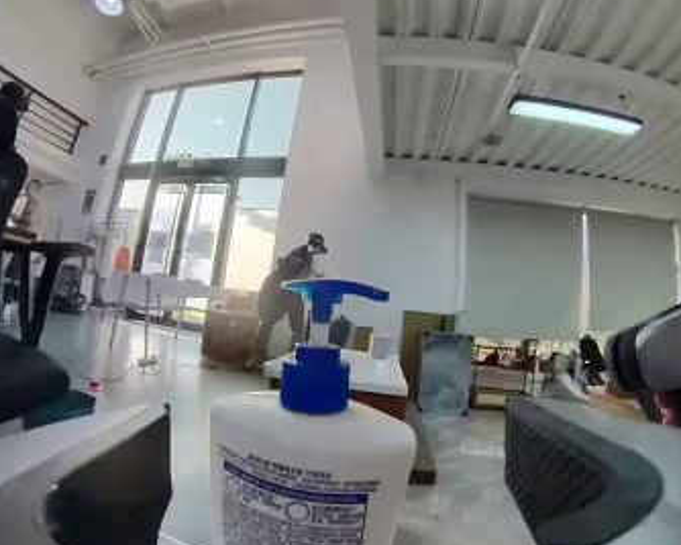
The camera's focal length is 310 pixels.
> Where in the image do you see the bottle, and how far from the camera (in feet)? Don't guess: give "N/A" if it isn't shown.
column 310, row 523, 0.3 ft
